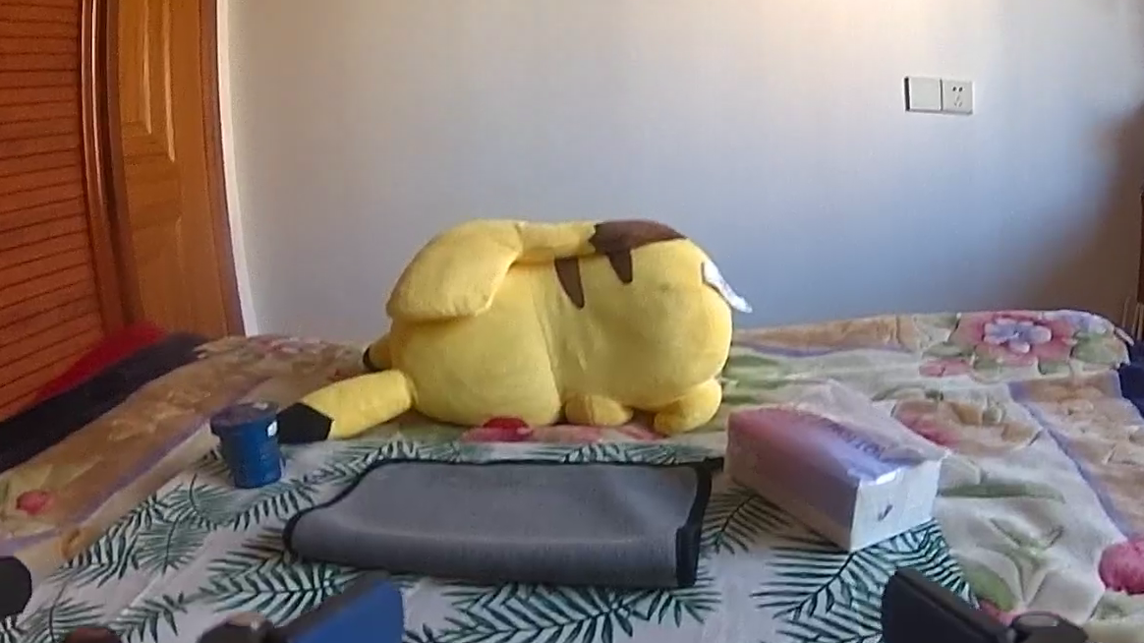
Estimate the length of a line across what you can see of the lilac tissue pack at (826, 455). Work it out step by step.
Physical size ≈ 16.3 cm
Endpoints: (751, 409), (929, 520)
Apparent size = sqrt((929 - 751)^2 + (520 - 409)^2) = 210 px
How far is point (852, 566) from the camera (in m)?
0.462
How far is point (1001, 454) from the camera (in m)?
0.647
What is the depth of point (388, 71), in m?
1.665
